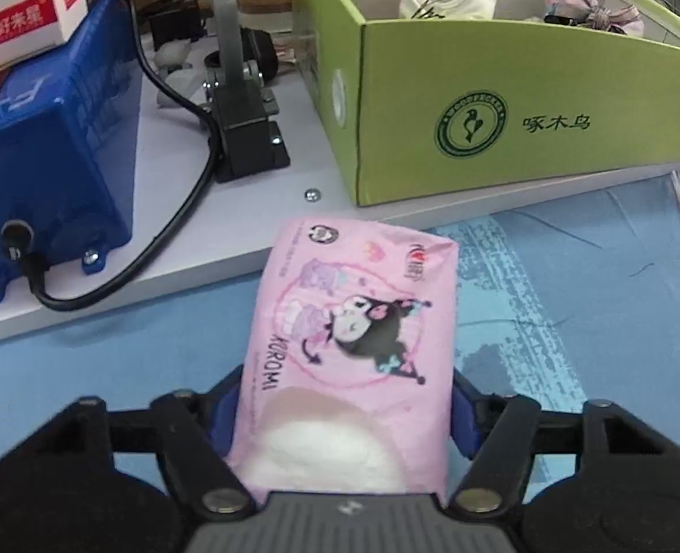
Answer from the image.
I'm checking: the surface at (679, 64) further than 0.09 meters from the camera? yes
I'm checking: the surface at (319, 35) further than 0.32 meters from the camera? no
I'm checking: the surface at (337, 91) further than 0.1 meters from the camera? yes
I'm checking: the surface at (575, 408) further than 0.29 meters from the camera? no
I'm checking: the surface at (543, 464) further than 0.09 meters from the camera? yes
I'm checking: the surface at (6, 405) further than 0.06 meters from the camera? yes
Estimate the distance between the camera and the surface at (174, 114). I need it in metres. 0.246 meters
